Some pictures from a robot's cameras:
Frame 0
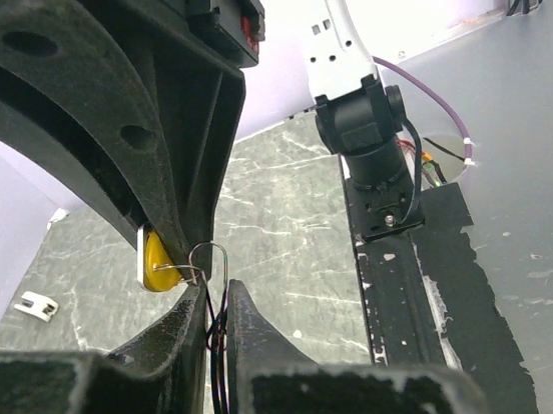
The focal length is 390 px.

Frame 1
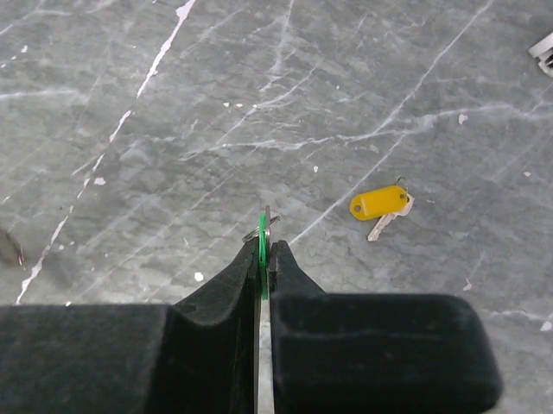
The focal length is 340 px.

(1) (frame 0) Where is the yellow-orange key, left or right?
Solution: left
